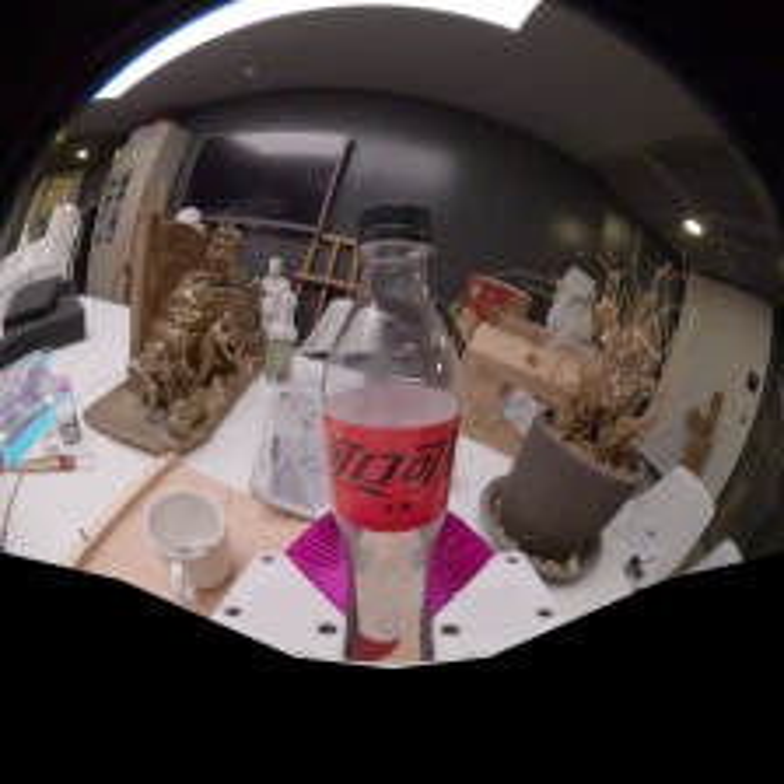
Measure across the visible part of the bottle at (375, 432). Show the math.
Physical span ≈ 4.2 cm
Endpoints: (327, 432), (456, 432)
Span in pixels = 456 - 327 = 129 px
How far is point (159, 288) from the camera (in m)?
0.448
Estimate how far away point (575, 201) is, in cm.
187.9
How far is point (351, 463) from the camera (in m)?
0.097
